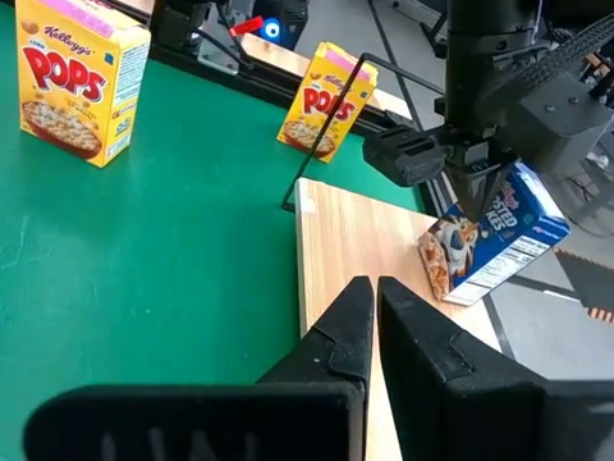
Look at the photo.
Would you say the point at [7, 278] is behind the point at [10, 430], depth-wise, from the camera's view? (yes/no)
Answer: yes
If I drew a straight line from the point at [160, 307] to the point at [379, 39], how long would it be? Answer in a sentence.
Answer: The vector from the point at [160, 307] to the point at [379, 39] has a length of 381.5 centimeters.
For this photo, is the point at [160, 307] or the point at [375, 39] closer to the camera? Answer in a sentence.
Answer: Comparing the point at [160, 307] and the point at [375, 39], the smaller distance from the camera belongs to the point at [160, 307].
